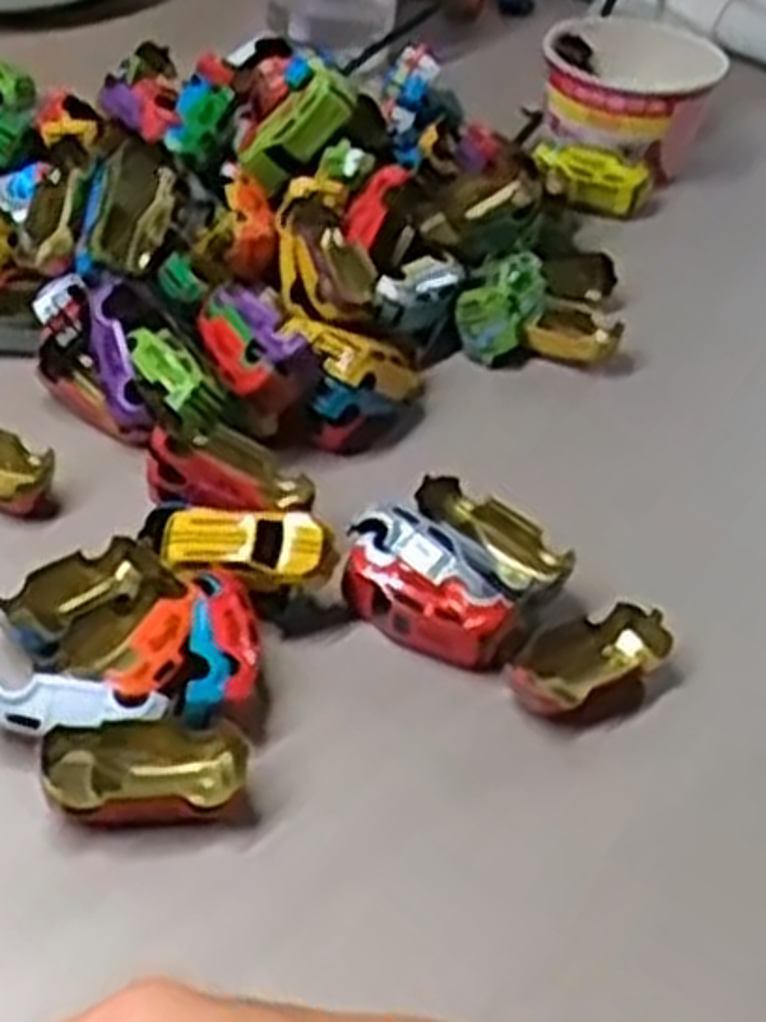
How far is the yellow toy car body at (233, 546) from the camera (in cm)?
53.7
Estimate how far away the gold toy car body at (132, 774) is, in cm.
47.7
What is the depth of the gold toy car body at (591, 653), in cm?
52.7
